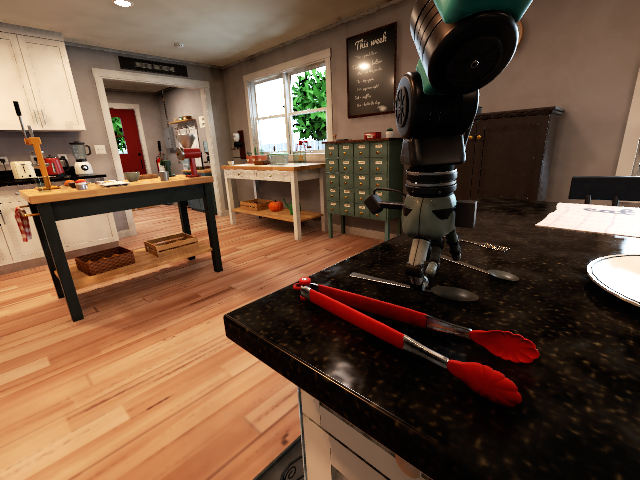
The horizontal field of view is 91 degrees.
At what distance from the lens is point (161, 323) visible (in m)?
2.143

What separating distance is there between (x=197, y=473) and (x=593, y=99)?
3222 millimetres

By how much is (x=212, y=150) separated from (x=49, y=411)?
4416 mm

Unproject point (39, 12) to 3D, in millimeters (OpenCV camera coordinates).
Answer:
(-2604, -2112, 2898)

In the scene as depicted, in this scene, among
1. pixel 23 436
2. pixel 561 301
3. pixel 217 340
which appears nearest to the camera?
pixel 561 301

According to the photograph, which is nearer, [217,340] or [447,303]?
[447,303]

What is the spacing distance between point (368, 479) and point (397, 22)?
363.1cm

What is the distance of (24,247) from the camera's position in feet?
10.624

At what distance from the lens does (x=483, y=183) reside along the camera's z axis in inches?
97.68

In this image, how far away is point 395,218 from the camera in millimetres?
3394

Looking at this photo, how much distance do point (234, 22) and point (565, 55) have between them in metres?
3.065

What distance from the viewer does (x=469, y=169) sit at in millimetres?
2518

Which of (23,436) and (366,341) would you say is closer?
(366,341)

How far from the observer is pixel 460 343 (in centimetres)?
32.1

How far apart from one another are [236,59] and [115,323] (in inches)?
163.98

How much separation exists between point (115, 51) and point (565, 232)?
16.971ft

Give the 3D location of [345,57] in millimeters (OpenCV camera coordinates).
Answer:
(286, -2048, 3504)

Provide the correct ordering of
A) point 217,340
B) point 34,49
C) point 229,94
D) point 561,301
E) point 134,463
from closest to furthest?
point 561,301 → point 134,463 → point 217,340 → point 34,49 → point 229,94

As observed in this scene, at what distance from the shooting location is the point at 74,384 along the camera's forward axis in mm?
1606

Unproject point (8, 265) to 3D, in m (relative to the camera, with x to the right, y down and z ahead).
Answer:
(-3.217, 0.263, 3.224)

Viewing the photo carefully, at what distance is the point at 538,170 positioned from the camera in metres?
2.210

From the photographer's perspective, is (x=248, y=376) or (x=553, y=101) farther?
(x=553, y=101)

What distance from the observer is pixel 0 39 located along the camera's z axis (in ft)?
10.106
